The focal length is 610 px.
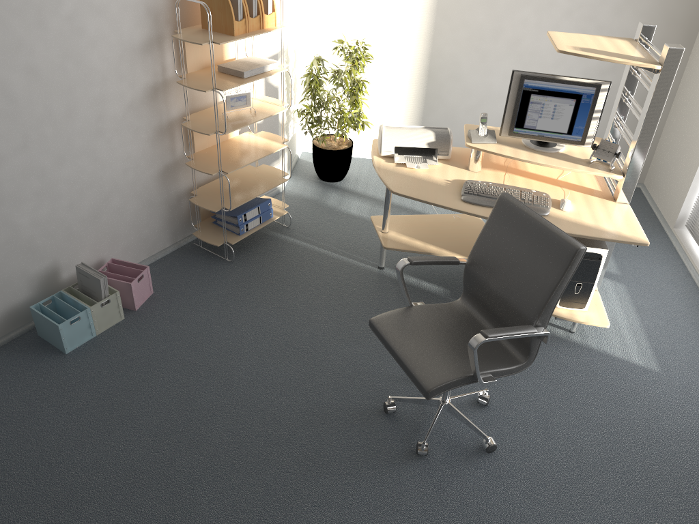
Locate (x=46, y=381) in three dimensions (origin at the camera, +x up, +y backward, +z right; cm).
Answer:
(-59, -299, -149)

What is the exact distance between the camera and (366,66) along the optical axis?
4596 millimetres

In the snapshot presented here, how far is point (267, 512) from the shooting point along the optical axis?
8.08 ft

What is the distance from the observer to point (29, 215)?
3074 millimetres

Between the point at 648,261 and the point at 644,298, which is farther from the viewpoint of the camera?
the point at 648,261

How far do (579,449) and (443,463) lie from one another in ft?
2.16

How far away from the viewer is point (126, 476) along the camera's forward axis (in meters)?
2.57

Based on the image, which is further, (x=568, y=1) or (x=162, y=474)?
(x=568, y=1)

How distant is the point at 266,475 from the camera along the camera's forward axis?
261 cm

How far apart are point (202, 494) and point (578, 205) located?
7.75 ft

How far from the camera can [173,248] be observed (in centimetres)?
399

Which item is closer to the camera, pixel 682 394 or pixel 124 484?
pixel 124 484

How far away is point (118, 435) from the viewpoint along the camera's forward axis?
274 centimetres

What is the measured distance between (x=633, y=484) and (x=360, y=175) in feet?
10.4

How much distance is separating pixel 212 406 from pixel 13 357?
1.10 m

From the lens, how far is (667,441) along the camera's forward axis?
2.89 meters

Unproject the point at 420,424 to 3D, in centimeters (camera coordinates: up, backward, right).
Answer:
(-77, -289, 34)

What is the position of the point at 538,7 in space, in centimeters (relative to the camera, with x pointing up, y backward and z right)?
(191, -454, 142)

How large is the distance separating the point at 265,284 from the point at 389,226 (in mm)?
865

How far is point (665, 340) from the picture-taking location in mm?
3511

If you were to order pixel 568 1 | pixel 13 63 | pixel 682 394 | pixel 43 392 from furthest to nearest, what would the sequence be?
1. pixel 568 1
2. pixel 682 394
3. pixel 43 392
4. pixel 13 63

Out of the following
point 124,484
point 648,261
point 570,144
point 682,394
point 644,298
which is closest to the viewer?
point 124,484

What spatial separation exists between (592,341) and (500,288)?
3.93ft
